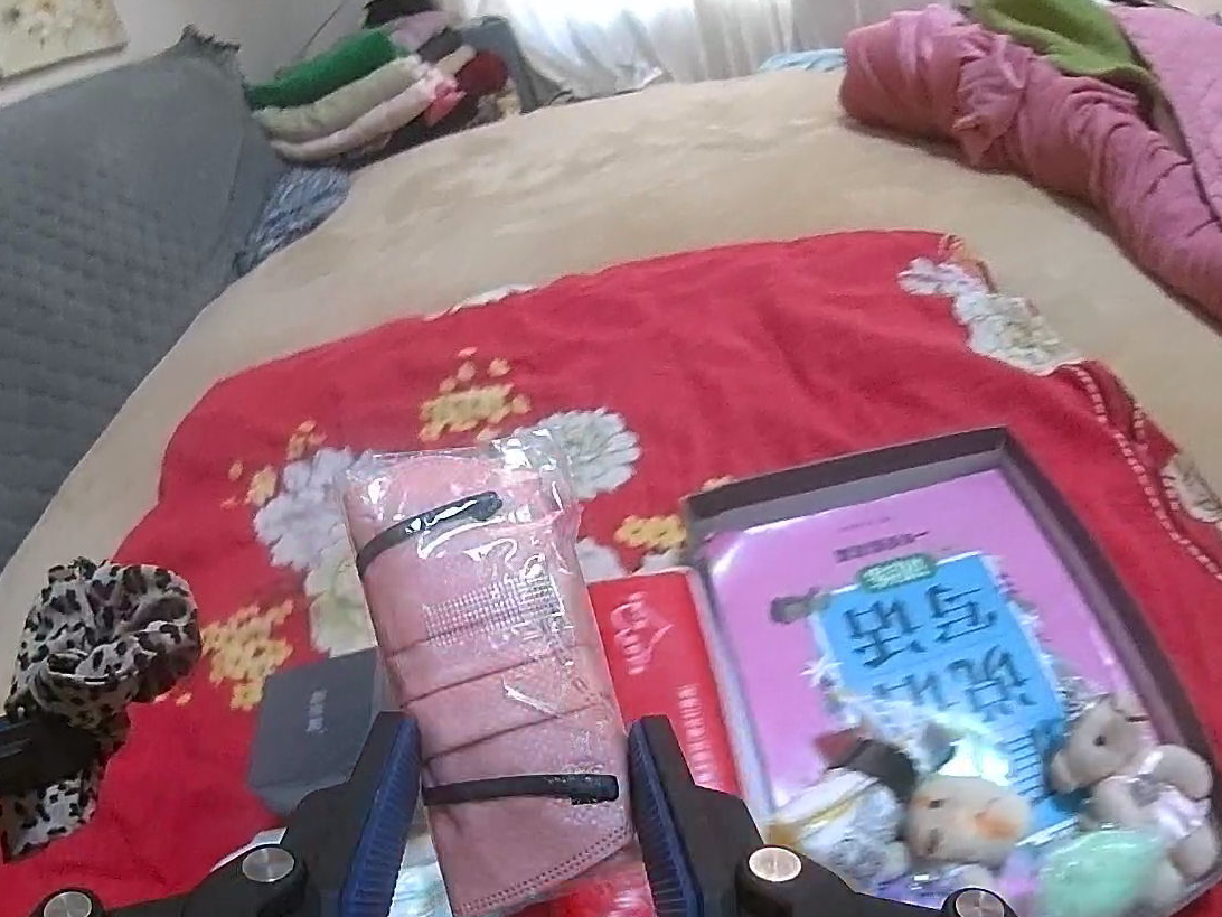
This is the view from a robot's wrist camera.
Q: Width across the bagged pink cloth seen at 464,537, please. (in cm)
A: 3.9 centimeters
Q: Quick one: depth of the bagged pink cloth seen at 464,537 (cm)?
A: Depth: 13.5 centimeters.
